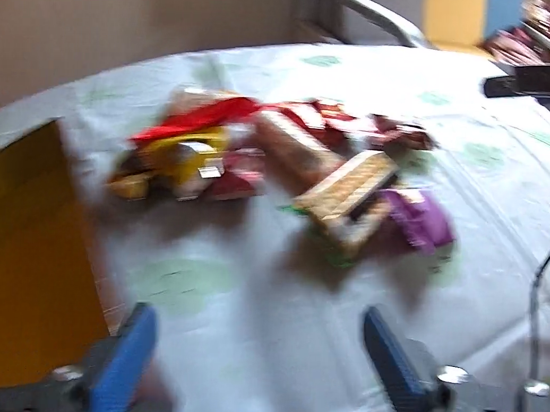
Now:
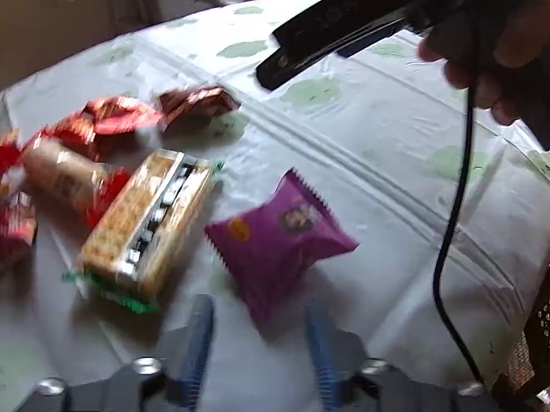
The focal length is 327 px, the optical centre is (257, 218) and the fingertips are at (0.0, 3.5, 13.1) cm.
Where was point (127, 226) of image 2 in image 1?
[342, 201]
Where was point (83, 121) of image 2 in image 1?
[307, 109]
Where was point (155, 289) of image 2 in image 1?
[353, 253]
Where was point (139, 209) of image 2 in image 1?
[354, 192]
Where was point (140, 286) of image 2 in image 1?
[343, 246]
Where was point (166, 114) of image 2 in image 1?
[381, 133]
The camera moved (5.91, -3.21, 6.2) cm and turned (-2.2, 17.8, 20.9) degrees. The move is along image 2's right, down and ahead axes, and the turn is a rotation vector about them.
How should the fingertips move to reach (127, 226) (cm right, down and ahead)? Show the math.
In image 1: (342, 201)
Lens distortion: too large to triangulate
Depth ≈ 17.1 cm
Right of the camera ≈ -7.2 cm
Down from the camera ≈ 0.4 cm
From the fingertips = (right, down, depth) - fingertips = (-7.2, 0.4, 17.1) - (0.0, 3.5, 13.1) = (-7.2, -3.1, 4.0) cm
Between the fingers? no
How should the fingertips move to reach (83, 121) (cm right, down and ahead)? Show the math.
In image 1: (307, 109)
Lens distortion: too large to triangulate
Depth ≈ 23.2 cm
Right of the camera ≈ -14.3 cm
Down from the camera ≈ -8.0 cm
From the fingertips = (right, down, depth) - fingertips = (-14.3, -8.0, 23.2) - (0.0, 3.5, 13.1) = (-14.3, -11.5, 10.1) cm
Between the fingers? no
